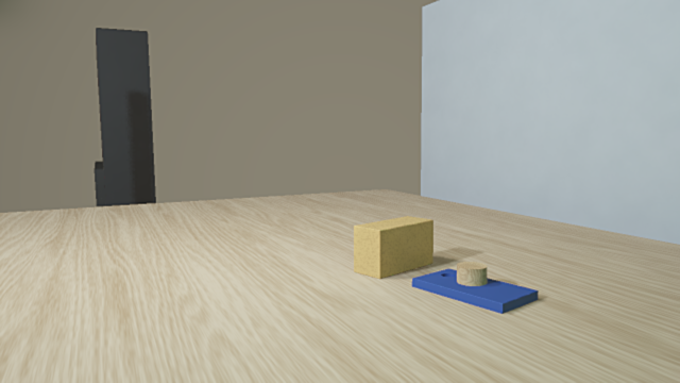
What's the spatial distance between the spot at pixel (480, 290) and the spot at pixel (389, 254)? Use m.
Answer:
0.112 m
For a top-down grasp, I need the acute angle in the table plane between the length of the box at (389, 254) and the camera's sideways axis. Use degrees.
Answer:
43°
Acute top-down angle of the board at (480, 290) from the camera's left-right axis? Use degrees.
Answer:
51°
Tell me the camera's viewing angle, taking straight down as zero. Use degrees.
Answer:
84°
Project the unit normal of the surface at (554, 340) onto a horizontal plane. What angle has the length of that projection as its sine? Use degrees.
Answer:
0°
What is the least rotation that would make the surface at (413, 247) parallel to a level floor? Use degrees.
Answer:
90°
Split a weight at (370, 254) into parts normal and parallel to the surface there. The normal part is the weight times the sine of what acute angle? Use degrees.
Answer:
0°
